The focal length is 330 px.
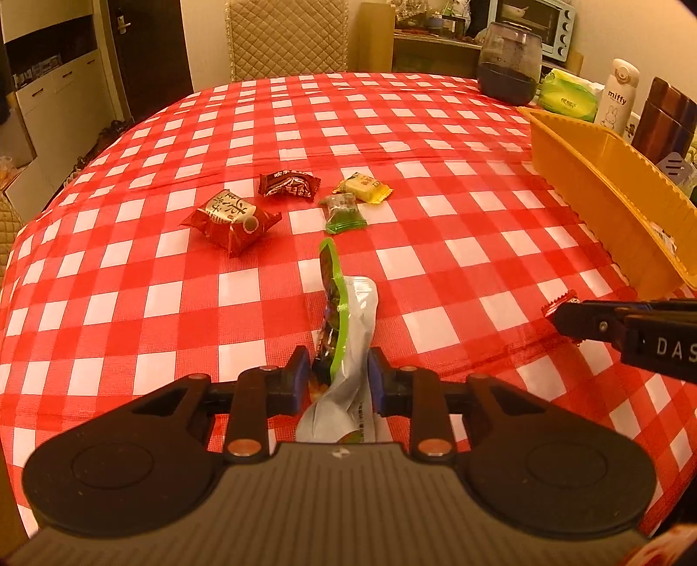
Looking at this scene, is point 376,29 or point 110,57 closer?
point 376,29

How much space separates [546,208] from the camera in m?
0.27

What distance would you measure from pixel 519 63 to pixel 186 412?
663 mm

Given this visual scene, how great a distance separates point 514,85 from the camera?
464mm

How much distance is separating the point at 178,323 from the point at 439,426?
0.563 feet

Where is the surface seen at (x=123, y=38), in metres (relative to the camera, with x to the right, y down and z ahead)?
(-1.913, -2.100, 1.798)

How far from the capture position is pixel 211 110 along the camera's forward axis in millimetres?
424

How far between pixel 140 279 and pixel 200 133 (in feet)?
0.82

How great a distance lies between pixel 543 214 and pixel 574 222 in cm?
4.1

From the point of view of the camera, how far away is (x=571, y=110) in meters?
0.48

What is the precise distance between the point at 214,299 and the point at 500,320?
0.18 meters

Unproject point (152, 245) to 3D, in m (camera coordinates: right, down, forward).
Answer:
(-0.151, -0.024, 0.232)

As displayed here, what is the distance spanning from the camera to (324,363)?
13.3cm

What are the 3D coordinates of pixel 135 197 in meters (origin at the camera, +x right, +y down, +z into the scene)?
(-0.202, -0.077, 0.271)

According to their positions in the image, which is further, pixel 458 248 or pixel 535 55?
pixel 535 55

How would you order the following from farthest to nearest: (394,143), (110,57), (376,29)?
(110,57) → (376,29) → (394,143)

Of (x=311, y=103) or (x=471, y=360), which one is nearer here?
(x=471, y=360)

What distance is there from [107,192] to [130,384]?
0.788 ft

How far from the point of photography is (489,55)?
0.46 meters

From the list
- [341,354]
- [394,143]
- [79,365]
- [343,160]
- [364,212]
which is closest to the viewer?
[341,354]

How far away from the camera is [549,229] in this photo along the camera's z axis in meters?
0.25

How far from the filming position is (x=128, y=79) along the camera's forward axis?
211.3 cm

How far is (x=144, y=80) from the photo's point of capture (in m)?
2.17
